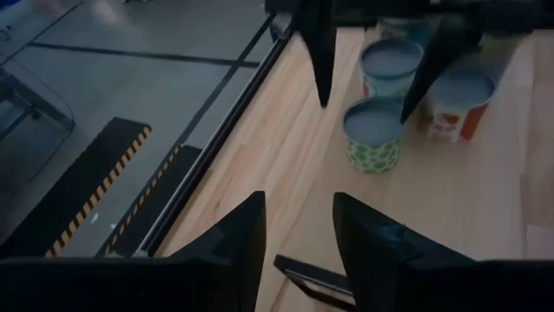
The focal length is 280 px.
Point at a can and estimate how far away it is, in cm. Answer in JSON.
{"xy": [372, 126], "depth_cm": 29.0}
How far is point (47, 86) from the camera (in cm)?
288.2
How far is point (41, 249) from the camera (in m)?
1.684
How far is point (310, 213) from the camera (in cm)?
30.9
